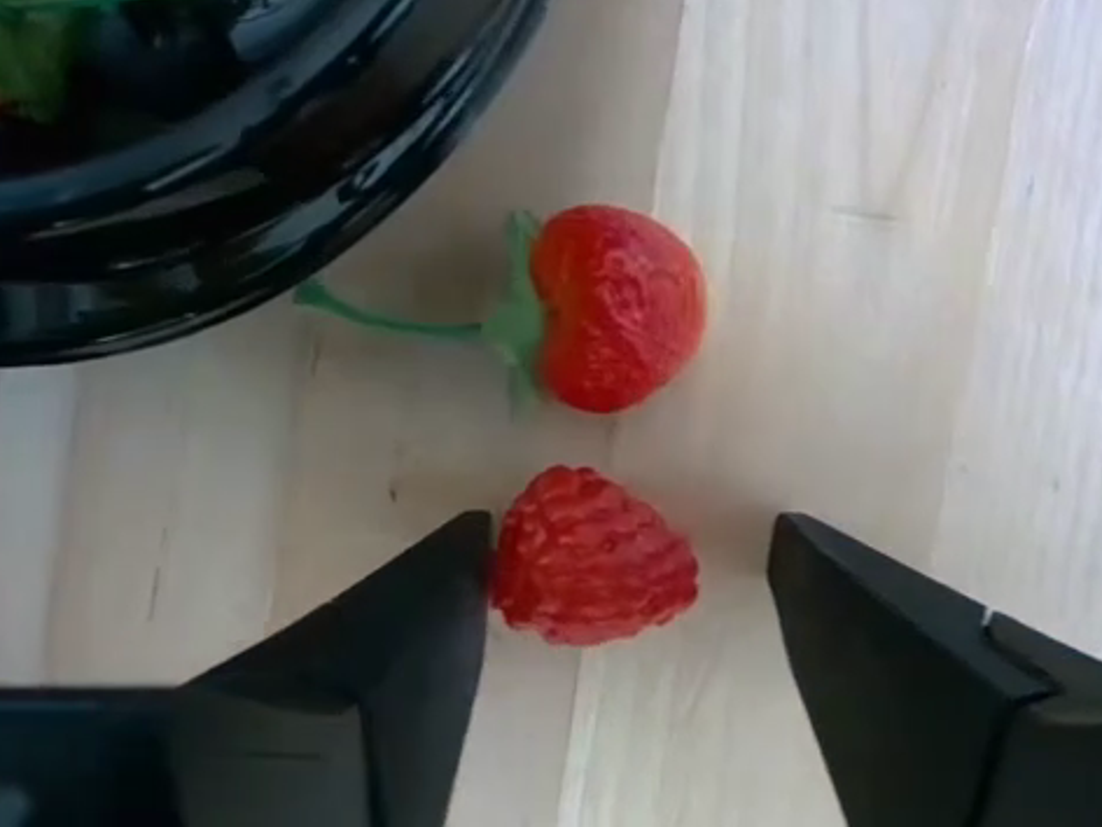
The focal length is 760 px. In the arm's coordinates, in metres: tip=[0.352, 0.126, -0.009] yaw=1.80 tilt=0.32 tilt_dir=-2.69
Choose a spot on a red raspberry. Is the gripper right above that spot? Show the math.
Red raspberry: pixel (596, 566)
Where the gripper would land: (639, 545)
Gap right in the picture ≈ -0.006 m
Gap up in the picture ≈ 0.001 m
Picture right, in the arm's axes = (cos(yaw), sin(yaw)) = (cos(1.80), sin(1.80)) = (-0.227, 0.974)
Picture up, in the arm's axes = (-sin(yaw), cos(yaw)) = (-0.974, -0.227)
Move = gap right × picture right + gap up × picture up = -0.006 × (-0.227, 0.974) + 0.001 × (-0.974, -0.227) = (0.000, -0.006) m
Goal = tip + move = (0.352, 0.126) + (0.000, -0.006) = (0.352, 0.120) m
Distance to move = √(0.000² + (-0.006)²) = 0.006 m
Lined up (within 0.02 m)? 0.006 < 0.02, so yes
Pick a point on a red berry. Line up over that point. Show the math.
Red berry: pixel (617, 274)
Where the gripper would land: (639, 545)
Gap right in the picture ≈ -0.004 m
Gap up in the picture ≈ 0.038 m
Picture right, in the arm's axes = (cos(yaw), sin(yaw)) = (cos(1.80), sin(1.80)) = (-0.227, 0.974)
Picture up, in the arm's axes = (-sin(yaw), cos(yaw)) = (-0.974, -0.227)
Move = gap right × picture right + gap up × picture up = -0.004 × (-0.227, 0.974) + 0.038 × (-0.974, -0.227) = (-0.036, -0.013) m
Goal = tip + move = (0.352, 0.126) + (-0.036, -0.013) = (0.316, 0.113) m
Distance to move = √((-0.036)² + (-0.013)²) = 0.038 m
Lined up to begin with (within 0.02 m)? 0.038 ≥ 0.02, so no
